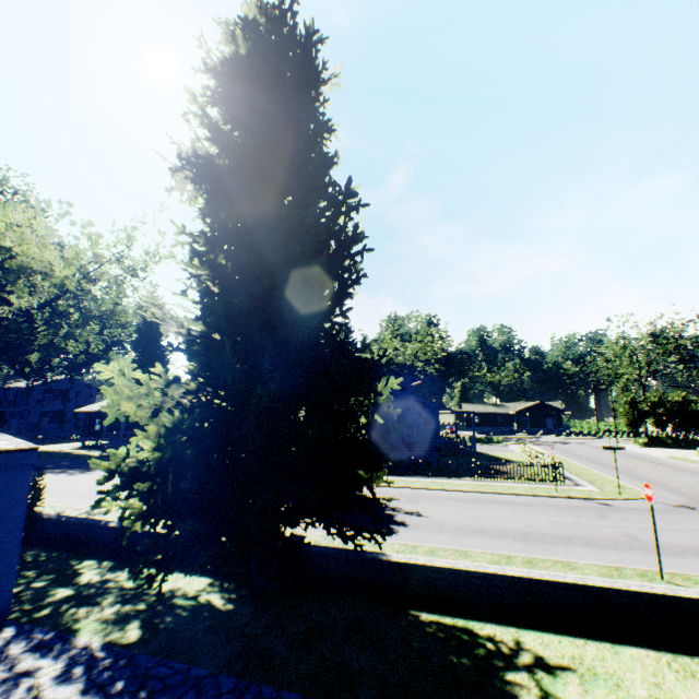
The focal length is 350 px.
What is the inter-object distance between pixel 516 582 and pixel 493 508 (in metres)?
8.89

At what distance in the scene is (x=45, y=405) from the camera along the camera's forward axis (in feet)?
178

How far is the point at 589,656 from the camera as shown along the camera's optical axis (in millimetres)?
6137

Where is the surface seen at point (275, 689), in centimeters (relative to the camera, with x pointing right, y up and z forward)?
(-114, -526, 541)

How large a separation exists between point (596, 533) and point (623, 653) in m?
7.42

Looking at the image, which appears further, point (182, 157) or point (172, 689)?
point (182, 157)

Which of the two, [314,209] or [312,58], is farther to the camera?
[312,58]

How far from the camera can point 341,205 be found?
869 cm

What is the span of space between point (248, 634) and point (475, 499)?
44.3 feet

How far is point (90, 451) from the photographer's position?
38.9 meters

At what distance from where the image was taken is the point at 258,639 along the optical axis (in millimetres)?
6609

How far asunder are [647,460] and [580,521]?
2554 centimetres

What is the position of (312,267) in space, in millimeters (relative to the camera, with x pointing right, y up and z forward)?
(-827, 1864, 7902)

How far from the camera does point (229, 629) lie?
272 inches

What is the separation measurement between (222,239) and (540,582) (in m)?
9.85

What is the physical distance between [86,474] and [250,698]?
25.7 metres

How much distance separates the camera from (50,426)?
5484cm

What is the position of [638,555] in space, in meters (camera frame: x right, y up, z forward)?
(8.70, -6.20, 10.53)

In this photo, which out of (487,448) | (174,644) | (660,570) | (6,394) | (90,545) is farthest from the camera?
(6,394)

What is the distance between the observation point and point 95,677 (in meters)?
5.64

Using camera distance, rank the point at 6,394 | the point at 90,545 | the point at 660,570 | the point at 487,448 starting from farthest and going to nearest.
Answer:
the point at 6,394
the point at 487,448
the point at 90,545
the point at 660,570

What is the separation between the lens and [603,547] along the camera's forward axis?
11125 mm

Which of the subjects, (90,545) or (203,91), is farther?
(90,545)
